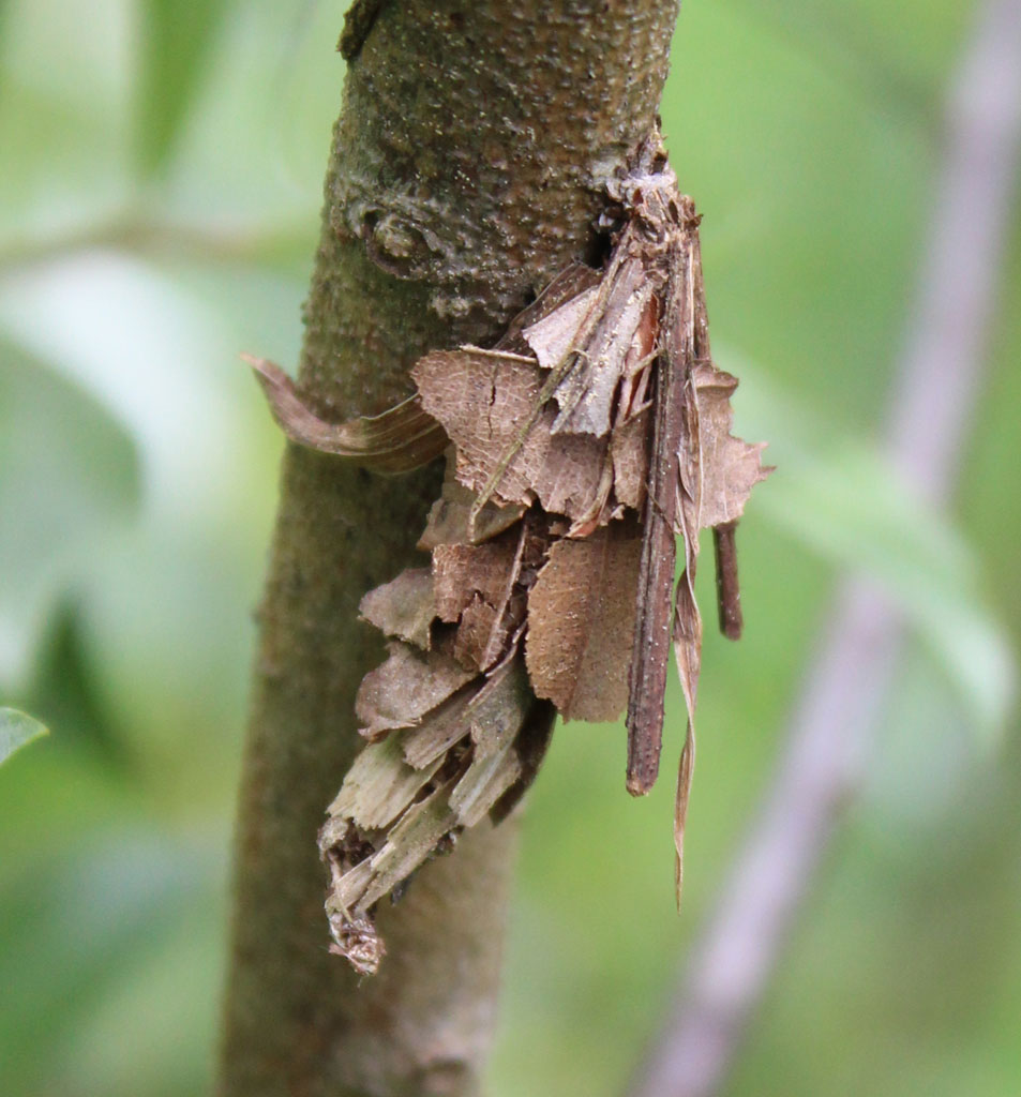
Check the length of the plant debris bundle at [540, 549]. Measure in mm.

About 43 millimetres.

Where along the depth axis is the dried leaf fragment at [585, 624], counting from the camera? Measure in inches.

About 3.7 inches.

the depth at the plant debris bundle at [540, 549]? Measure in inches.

About 3.7 inches.

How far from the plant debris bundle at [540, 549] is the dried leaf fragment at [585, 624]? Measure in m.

About 0.004 metres.

